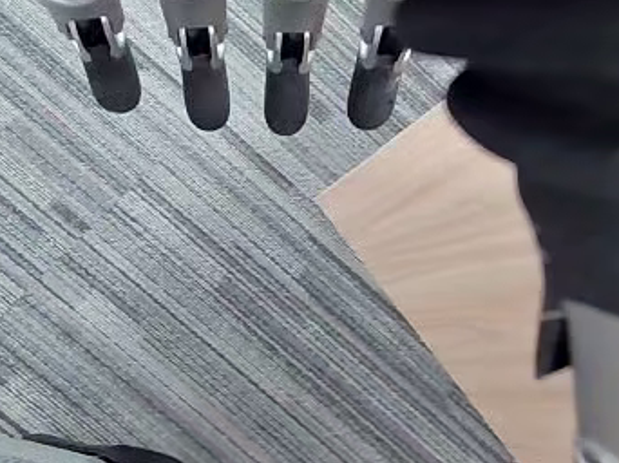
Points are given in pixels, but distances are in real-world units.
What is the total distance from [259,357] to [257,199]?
0.623 ft

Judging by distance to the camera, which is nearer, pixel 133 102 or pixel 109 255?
pixel 133 102

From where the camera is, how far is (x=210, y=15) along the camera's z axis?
0.151 meters

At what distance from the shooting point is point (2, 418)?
513 millimetres

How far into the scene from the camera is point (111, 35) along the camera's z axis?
0.135 meters

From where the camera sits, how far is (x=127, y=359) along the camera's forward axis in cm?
57.0

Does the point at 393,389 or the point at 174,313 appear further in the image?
the point at 393,389

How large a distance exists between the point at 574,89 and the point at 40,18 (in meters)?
0.719

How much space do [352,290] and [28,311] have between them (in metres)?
0.373

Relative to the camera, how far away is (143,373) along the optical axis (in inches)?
22.57

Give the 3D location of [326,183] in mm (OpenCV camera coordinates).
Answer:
(22, -63, 724)

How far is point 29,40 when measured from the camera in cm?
61.5

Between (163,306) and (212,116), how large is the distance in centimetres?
43.9

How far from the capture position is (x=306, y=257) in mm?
684

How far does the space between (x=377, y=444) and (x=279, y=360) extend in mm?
153

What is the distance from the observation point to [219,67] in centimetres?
17.5

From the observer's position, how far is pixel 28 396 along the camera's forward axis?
525mm

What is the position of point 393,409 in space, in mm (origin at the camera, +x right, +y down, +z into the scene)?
(100, 215, 678)

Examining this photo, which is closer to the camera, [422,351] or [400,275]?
[400,275]

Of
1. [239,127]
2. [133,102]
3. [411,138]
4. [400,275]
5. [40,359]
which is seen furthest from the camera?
[239,127]

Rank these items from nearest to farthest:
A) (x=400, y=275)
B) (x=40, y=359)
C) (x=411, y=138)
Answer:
(x=411, y=138) → (x=40, y=359) → (x=400, y=275)

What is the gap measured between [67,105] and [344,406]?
0.475 m

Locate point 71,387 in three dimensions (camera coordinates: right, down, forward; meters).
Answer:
(-0.241, 0.158, 0.542)
